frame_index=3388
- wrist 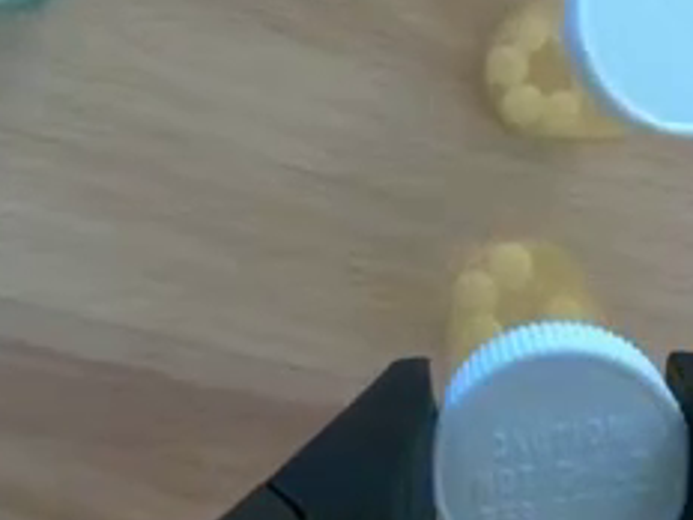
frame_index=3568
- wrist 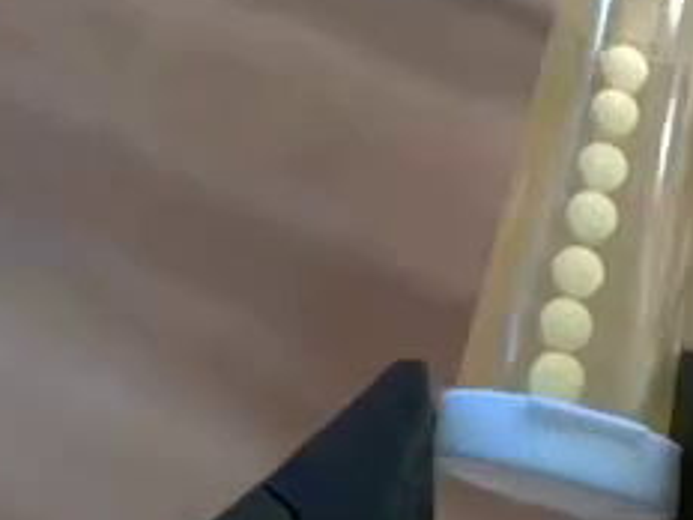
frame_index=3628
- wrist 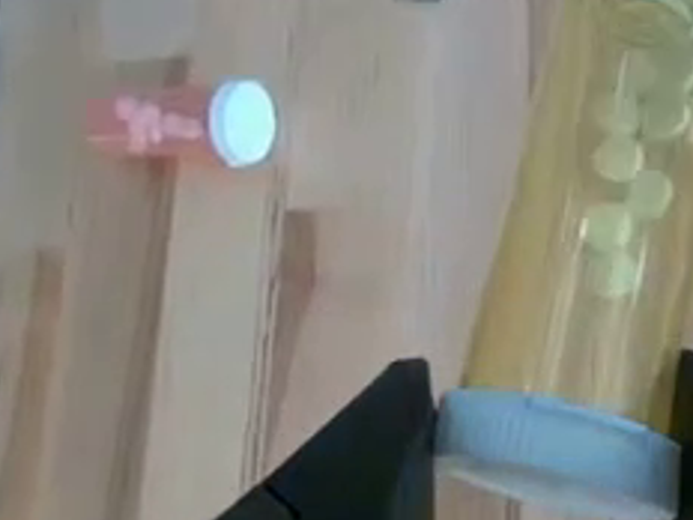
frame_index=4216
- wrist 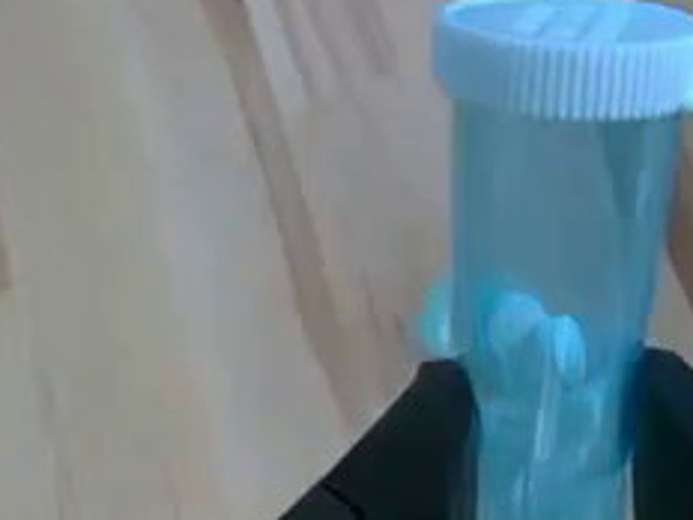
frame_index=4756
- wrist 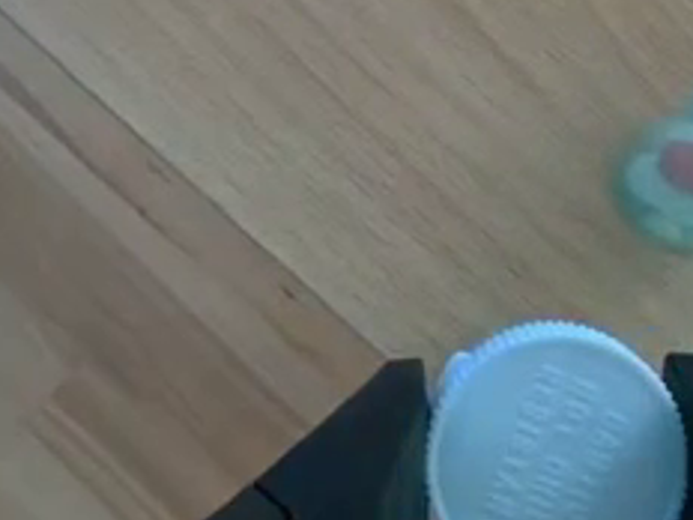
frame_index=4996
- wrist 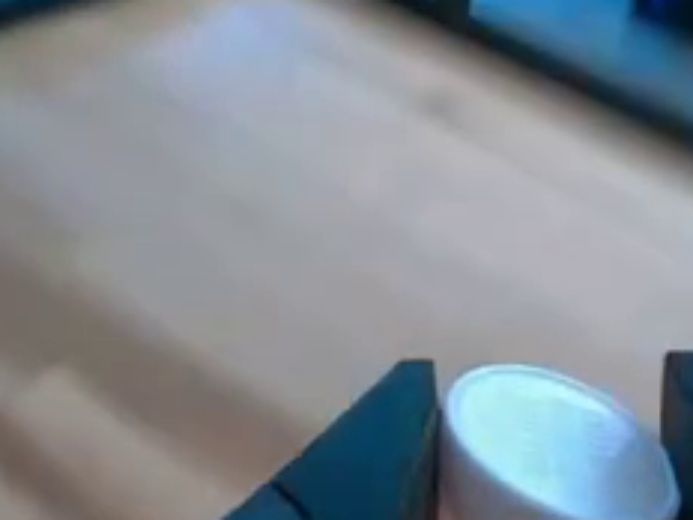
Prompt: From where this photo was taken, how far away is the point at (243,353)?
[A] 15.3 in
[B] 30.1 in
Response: A

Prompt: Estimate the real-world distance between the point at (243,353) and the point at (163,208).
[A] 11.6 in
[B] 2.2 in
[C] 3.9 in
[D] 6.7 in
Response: C

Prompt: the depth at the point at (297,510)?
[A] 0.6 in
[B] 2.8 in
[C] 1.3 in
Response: B

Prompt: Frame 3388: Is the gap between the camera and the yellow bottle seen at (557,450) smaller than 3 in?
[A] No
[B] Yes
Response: A

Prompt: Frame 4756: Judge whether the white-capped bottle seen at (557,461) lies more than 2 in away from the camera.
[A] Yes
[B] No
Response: A

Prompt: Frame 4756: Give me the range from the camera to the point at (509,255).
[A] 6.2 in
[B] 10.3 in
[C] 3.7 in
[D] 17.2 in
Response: A

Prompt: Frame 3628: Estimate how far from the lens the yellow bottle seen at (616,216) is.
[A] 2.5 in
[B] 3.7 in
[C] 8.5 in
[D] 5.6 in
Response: B

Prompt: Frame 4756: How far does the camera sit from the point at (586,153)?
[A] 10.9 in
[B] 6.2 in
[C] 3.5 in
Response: B

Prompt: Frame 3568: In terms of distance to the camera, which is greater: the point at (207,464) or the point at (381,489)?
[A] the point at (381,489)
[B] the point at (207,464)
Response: B

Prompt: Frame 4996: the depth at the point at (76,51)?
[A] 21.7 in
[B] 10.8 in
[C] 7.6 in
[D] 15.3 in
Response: A

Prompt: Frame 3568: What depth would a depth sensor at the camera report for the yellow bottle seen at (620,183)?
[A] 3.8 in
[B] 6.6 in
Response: A

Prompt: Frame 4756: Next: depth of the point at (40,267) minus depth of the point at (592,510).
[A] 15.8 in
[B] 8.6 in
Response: B

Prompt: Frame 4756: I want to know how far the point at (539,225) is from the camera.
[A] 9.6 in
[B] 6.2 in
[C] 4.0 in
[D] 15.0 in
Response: B

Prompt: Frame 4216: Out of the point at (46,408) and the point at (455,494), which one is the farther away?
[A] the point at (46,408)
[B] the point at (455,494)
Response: A

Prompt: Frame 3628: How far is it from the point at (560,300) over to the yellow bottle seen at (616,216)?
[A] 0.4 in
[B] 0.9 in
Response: A

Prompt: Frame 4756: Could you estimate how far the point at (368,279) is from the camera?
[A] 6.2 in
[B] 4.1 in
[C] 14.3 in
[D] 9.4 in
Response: A

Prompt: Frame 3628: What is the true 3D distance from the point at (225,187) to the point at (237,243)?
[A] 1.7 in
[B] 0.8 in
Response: B

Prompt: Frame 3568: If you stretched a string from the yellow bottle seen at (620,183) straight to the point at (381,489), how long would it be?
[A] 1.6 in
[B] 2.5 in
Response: A

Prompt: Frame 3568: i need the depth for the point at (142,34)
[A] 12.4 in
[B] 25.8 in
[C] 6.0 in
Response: A

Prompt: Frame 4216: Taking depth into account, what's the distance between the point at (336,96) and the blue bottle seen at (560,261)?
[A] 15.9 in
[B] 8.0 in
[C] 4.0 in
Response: B

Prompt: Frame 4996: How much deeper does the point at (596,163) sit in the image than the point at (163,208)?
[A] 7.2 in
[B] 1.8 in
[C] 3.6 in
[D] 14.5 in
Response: C

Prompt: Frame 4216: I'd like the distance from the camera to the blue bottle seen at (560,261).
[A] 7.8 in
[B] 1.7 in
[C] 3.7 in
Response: C

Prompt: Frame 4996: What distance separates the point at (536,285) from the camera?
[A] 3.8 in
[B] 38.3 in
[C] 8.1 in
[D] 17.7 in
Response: D

